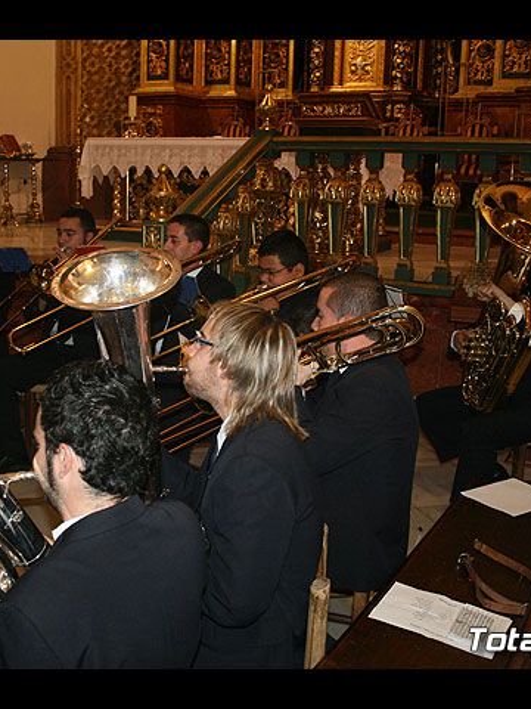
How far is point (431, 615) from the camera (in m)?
2.047
